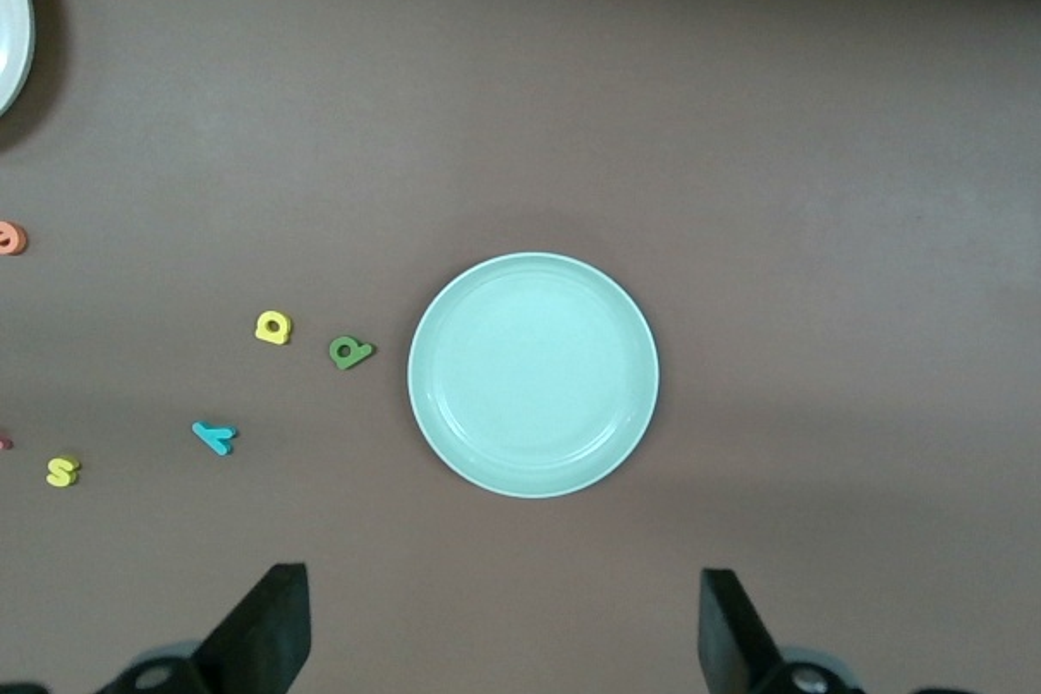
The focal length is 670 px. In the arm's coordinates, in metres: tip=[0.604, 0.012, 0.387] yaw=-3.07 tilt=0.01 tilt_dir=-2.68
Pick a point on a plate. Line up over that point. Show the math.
Plate: pixel (533, 359)
Where the gripper would land: (532, 361)
Offset right in the image: about 0.001 m
Offset up in the image: about 0.001 m
Image right, in the arm's axes = (cos(yaw), sin(yaw)) = (cos(-3.07), sin(-3.07)) = (-0.997, -0.072)
Image up, in the arm's axes = (-sin(yaw), cos(yaw)) = (0.072, -0.997)
Move = offset right * image right + offset up * image up = 0.001 * (-0.997, -0.072) + 0.001 * (0.072, -0.997) = (-0.001, -0.001) m
Goal = tip + move = (0.604, 0.012) + (-0.001, -0.001) = (0.603, 0.011) m
Length of the move = sqrt((-0.001)^2 + (-0.001)^2) = 0.001 m
Lined up before moving (within 0.02 m)? 0.001 < 0.02, so yes
